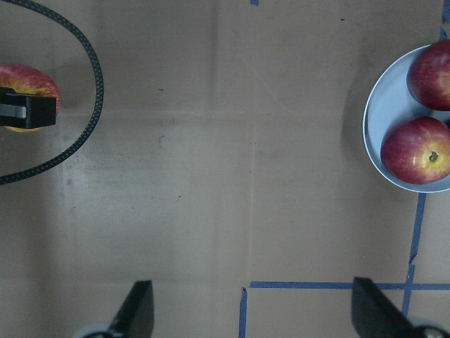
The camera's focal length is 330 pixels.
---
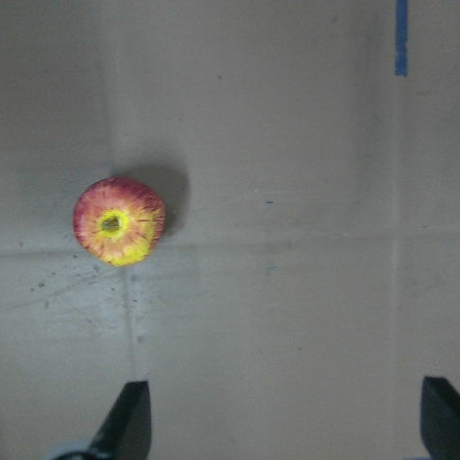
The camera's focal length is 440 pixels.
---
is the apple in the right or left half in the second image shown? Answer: left
